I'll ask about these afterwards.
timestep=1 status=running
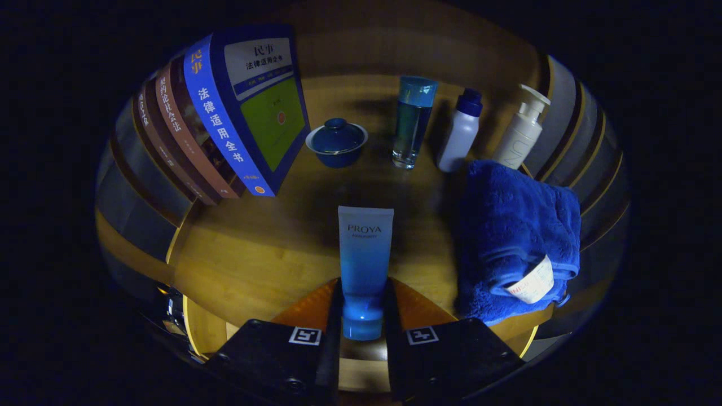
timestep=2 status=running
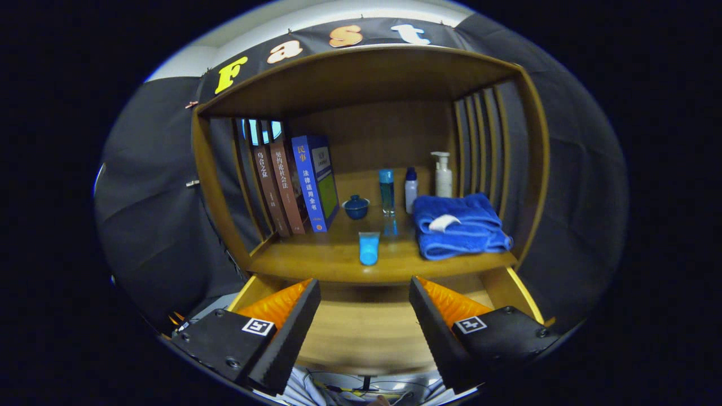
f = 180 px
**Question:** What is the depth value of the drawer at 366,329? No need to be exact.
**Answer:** 11 inches

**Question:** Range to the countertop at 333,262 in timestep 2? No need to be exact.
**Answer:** 13 inches

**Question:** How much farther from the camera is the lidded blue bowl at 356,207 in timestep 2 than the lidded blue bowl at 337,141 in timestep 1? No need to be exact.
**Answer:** 11 inches

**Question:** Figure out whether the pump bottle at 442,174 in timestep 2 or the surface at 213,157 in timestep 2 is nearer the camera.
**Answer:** The surface at 213,157 in timestep 2

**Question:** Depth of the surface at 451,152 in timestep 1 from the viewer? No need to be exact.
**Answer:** 8 inches

